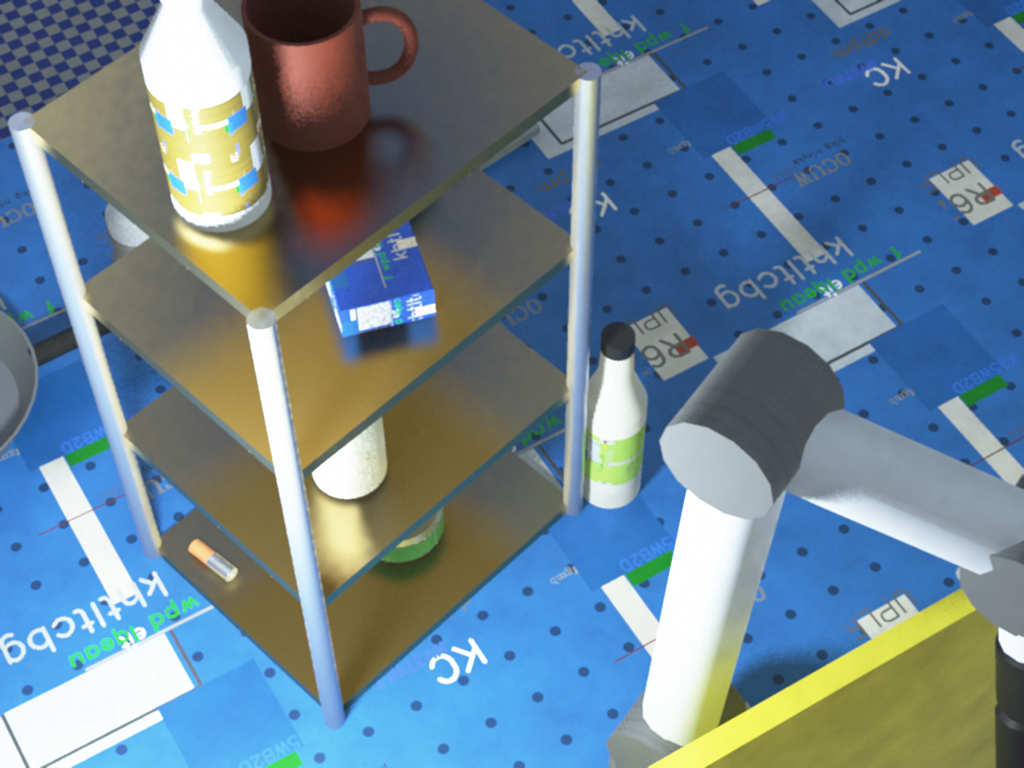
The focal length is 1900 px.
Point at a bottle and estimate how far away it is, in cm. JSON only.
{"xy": [614, 422], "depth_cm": 169.6}
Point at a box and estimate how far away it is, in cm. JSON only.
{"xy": [383, 286], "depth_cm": 143.2}
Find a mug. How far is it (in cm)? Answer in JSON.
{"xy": [318, 74], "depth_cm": 124.5}
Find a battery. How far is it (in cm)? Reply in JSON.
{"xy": [213, 560], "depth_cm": 174.8}
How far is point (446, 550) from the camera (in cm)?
176.9
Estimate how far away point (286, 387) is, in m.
1.27
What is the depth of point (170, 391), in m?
1.65
